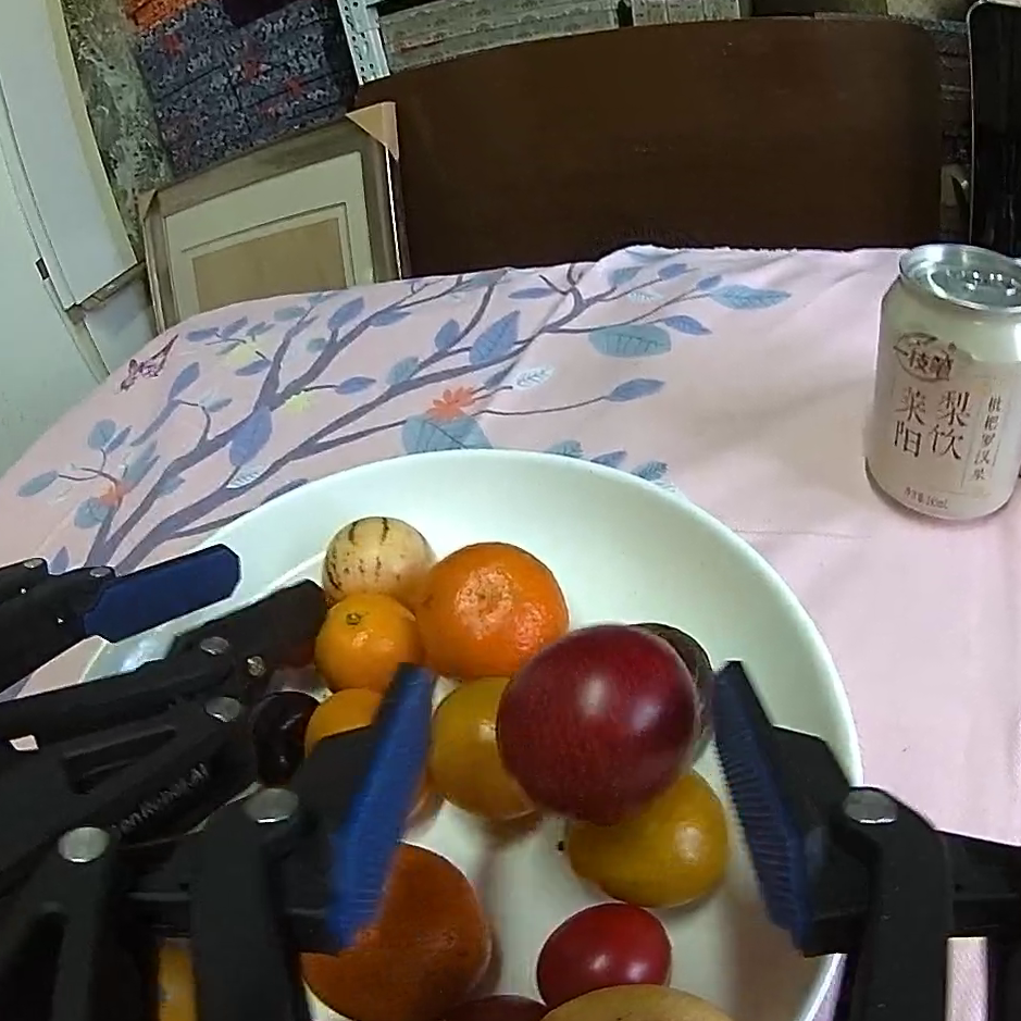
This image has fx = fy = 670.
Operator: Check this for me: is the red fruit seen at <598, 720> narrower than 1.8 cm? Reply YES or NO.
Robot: NO
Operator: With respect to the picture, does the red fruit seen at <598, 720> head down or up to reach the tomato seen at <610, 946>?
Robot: down
